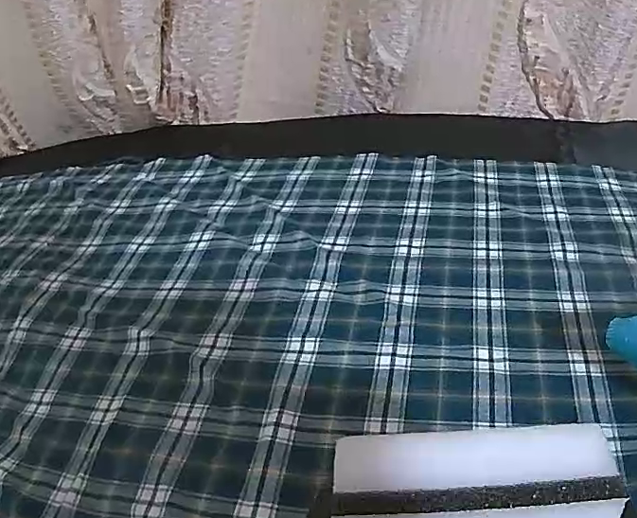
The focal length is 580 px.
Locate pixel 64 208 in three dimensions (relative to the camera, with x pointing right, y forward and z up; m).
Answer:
(-0.179, 0.380, 0.039)

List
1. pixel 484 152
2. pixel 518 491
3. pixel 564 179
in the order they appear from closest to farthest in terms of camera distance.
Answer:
pixel 518 491 → pixel 564 179 → pixel 484 152

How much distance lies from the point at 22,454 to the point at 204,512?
9.3 centimetres

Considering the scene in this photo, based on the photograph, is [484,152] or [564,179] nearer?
[564,179]

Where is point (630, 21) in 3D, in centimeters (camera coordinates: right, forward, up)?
(20.4, 34.5, 17.7)

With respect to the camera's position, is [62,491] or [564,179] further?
[564,179]

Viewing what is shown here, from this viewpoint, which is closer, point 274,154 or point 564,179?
point 564,179

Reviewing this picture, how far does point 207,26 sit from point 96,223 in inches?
6.36

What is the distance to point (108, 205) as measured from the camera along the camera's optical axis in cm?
37.2

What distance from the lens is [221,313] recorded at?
0.27 metres

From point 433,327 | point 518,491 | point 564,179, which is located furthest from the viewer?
point 564,179

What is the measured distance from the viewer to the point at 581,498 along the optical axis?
8.8 cm

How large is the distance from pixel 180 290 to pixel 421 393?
13.7 centimetres

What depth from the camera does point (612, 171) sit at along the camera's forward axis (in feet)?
1.14

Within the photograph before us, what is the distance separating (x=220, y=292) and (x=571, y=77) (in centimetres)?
29.5

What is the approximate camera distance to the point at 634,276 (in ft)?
0.83

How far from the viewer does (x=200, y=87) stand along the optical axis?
441 mm

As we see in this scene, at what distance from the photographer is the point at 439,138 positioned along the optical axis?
399 mm

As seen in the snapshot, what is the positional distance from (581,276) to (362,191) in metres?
0.14

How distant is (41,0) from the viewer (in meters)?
0.38

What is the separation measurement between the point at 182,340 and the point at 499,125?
0.28m

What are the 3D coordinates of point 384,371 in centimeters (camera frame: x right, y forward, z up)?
(2.6, 22.5, -4.4)

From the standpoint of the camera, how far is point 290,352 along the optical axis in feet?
0.79
